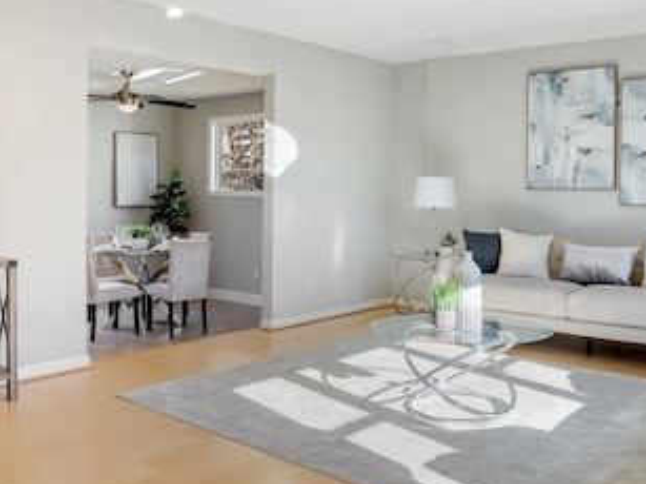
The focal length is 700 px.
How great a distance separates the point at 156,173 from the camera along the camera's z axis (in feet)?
28.3

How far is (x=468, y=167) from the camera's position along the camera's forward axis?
21.8 ft

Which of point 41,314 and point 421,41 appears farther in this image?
point 421,41

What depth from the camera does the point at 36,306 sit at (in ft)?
14.8

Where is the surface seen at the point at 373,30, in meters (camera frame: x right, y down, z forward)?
(0.42, -1.74, 5.68)

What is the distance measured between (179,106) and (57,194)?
422 cm

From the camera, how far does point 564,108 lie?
595 cm

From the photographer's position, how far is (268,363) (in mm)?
4899

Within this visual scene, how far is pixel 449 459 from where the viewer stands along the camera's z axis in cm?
319

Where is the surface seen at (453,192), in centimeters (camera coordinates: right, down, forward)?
(120, -46, 636)

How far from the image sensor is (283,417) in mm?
3772

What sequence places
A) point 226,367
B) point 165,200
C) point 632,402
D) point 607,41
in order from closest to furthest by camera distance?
1. point 632,402
2. point 226,367
3. point 607,41
4. point 165,200

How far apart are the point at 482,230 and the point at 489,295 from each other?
1.27 meters

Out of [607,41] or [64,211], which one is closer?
[64,211]

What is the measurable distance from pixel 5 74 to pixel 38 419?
2017 millimetres

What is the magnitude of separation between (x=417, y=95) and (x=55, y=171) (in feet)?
12.4

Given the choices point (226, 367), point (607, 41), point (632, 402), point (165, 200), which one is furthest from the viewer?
point (165, 200)

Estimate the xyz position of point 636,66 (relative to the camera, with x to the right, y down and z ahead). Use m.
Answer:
(2.55, -1.43, 5.54)

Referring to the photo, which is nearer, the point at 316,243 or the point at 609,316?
the point at 609,316

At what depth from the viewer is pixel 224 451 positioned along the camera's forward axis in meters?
3.33

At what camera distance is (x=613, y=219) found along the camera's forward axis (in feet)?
18.8

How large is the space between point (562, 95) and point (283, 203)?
2595 millimetres

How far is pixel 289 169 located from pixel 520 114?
216cm
